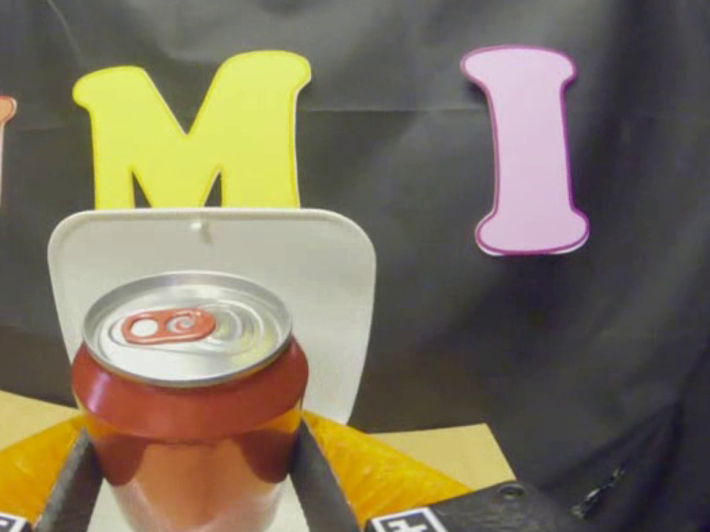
The spot at pixel x=426, y=413 sits 0.69 m from the camera.
From the lens, the spot at pixel x=277, y=61 is about 0.52 m away.
In camera coordinates, the spot at pixel x=562, y=200 has a depth of 0.54 m.
From the lens, the spot at pixel x=470, y=83 is about 0.52 m away.
From the lens, the spot at pixel x=497, y=293 is about 0.60 m away.
In this image, the depth of the spot at pixel x=564, y=234 is roughly 0.55 m.
